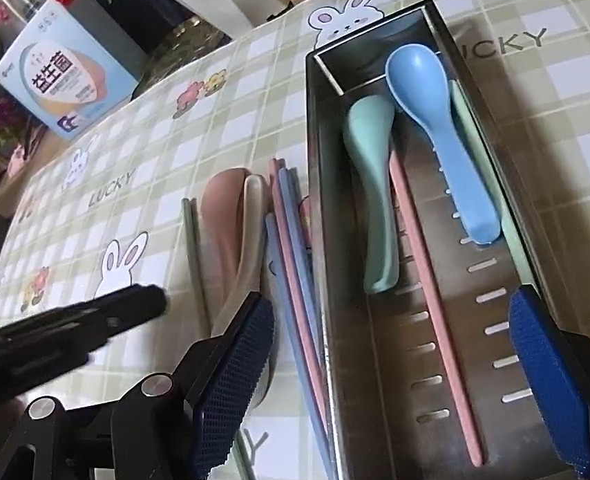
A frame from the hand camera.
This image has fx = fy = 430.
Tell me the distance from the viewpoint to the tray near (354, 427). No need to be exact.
approx. 156mm

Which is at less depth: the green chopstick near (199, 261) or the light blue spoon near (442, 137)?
the light blue spoon

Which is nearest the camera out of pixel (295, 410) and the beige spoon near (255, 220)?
pixel (295, 410)

